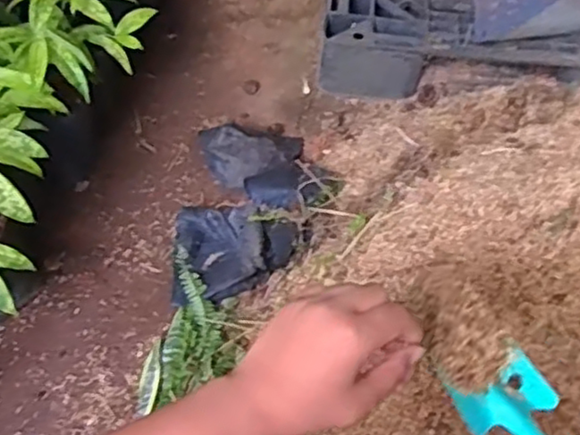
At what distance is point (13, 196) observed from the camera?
82.6 centimetres

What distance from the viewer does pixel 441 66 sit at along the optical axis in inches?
51.98

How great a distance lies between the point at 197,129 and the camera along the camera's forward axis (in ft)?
4.006

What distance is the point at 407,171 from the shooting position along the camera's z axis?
3.343ft

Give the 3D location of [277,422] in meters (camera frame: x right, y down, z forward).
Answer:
(-0.009, 0.132, 0.424)

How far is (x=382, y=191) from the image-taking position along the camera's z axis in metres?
1.006

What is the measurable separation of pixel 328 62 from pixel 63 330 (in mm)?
671

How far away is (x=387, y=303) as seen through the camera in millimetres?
474

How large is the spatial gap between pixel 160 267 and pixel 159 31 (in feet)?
1.817

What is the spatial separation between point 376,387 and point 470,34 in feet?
3.046

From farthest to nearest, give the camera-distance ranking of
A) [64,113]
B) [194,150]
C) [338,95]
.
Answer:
[338,95] → [194,150] → [64,113]

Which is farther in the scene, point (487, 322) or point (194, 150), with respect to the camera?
point (194, 150)

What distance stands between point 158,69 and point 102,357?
60.4 centimetres

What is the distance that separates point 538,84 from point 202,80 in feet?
1.962

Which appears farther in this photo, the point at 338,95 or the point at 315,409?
the point at 338,95

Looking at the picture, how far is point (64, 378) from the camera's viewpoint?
91.2 cm

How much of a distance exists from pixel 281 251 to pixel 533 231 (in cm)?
34.8

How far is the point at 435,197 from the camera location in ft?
3.206

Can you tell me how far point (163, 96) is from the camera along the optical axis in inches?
49.17

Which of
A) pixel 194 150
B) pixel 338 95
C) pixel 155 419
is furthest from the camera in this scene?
pixel 338 95

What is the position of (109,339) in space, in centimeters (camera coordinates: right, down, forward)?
(-26.4, 17.9, 95.4)

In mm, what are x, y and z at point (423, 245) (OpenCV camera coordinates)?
(171, 37, 880)

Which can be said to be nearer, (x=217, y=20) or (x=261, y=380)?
(x=261, y=380)
